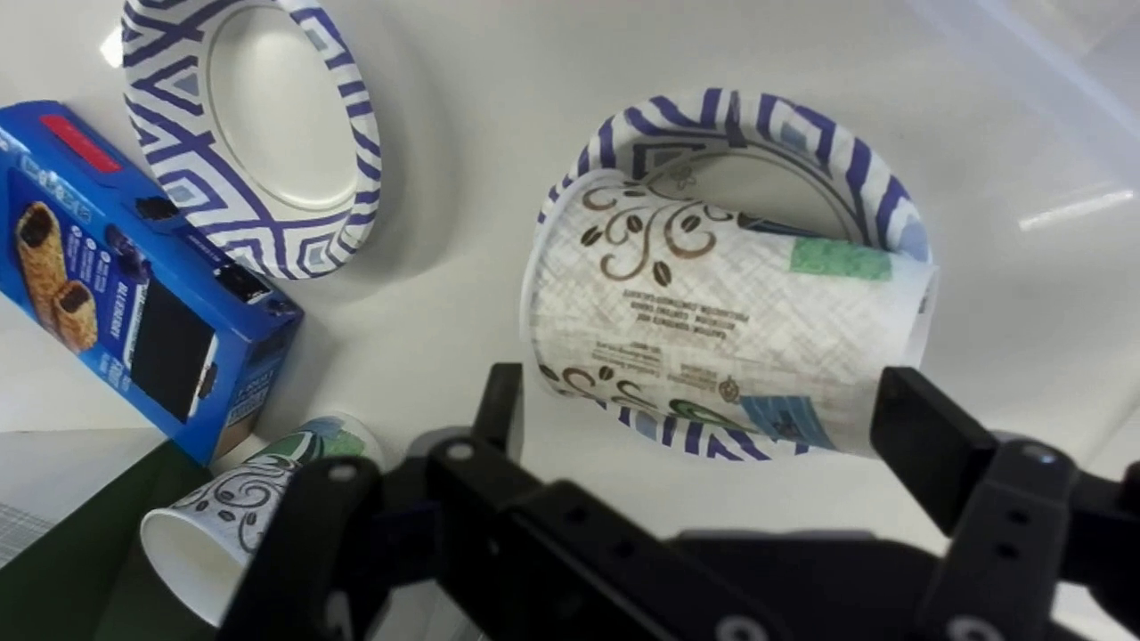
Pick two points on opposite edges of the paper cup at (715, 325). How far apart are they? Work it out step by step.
Actual size ≈ 6.7 cm
Opposite edges: (688, 419), (748, 214)
Apparent size = √((748 − 688)² + (419 − 214)²) = 214 px
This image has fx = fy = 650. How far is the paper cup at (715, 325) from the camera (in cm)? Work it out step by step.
Depth = focal length × actual size / apparent size = 650 × 6.7 / 214 = 20.4 cm
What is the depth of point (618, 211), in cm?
21.1
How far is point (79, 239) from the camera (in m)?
0.378
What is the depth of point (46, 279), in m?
0.412
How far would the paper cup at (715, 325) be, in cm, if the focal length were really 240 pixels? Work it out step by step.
Depth = focal length × actual size / apparent size = 240 × 6.7 / 214 = 7.5 cm
